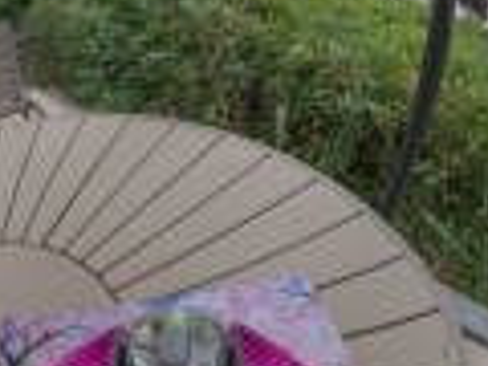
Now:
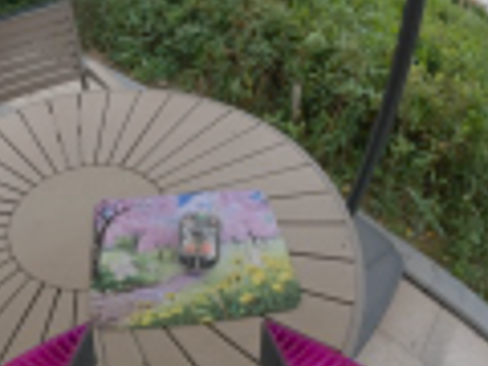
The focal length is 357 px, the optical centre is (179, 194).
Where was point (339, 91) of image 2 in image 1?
[334, 109]
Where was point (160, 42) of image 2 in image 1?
[123, 72]
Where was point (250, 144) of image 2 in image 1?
[264, 188]
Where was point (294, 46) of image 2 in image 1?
[275, 63]
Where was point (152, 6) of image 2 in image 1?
[112, 33]
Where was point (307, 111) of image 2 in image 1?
[295, 136]
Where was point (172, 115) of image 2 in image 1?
[133, 149]
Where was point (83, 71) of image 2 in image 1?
[25, 102]
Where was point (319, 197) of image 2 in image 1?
[393, 269]
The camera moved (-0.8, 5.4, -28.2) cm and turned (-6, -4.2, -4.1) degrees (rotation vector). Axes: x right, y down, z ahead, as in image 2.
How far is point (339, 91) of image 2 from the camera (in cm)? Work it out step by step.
In image 1: (334, 109)
Lens distortion: too large to triangulate
Depth by eye ≈ 156.1 cm
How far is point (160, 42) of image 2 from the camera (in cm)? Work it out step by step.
In image 1: (123, 72)
Lens distortion: too large to triangulate
Depth by eye ≈ 251.1 cm
